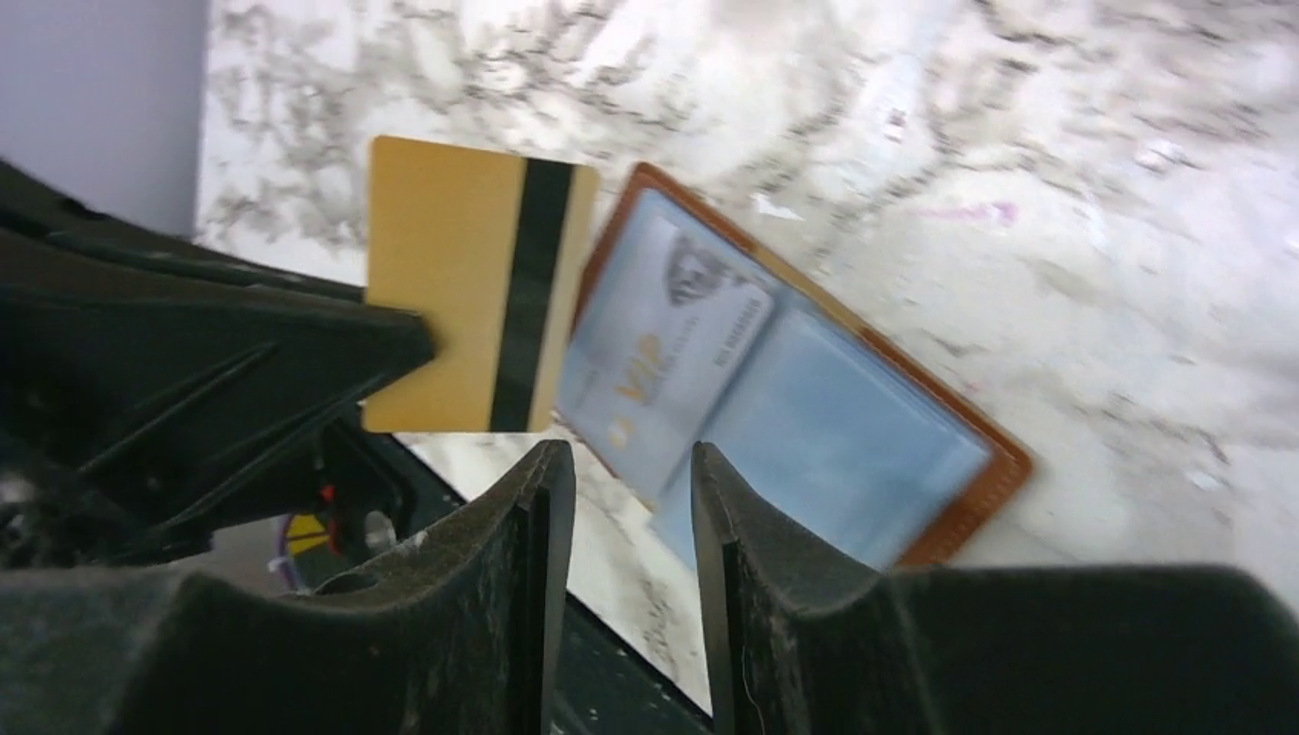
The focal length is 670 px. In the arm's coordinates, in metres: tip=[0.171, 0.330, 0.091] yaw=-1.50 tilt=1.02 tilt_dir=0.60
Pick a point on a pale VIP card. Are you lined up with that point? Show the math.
Pale VIP card: at (674, 322)
Going straight down, the gripper lands at: (777, 424)
Error right in the image ≈ -0.038 m
Error up in the image ≈ 0.032 m
Image right, in the arm's axes = (cos(yaw), sin(yaw)) = (cos(-1.50), sin(-1.50)) = (0.071, -0.997)
Image up, in the arm's axes = (-sin(yaw), cos(yaw)) = (0.997, 0.071)
Move = error right · image right + error up · image up = -0.038 · (0.071, -0.997) + 0.032 · (0.997, 0.071) = (0.029, 0.040) m
New position = tip + move = (0.171, 0.330) + (0.029, 0.040) = (0.200, 0.370) m
Distance to move = √(0.029² + 0.040²) = 0.049 m
Lined up (within 0.02 m)? 0.049 ≥ 0.02, so no
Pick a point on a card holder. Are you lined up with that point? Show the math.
Card holder: at (723, 356)
Going straight down, the gripper lands at: (777, 424)
Error right in the image ≈ -0.019 m
Error up in the image ≈ 0.020 m
Image right, in the arm's axes = (cos(yaw), sin(yaw)) = (cos(-1.50), sin(-1.50)) = (0.071, -0.997)
Image up, in the arm's axes = (-sin(yaw), cos(yaw)) = (0.997, 0.071)
Move = error right · image right + error up · image up = -0.019 · (0.071, -0.997) + 0.020 · (0.997, 0.071) = (0.019, 0.020) m
New position = tip + move = (0.171, 0.330) + (0.019, 0.020) = (0.190, 0.350) m
Distance to move = √(0.019² + 0.020²) = 0.028 m
Lined up (within 0.02 m)? 0.028 ≥ 0.02, so no
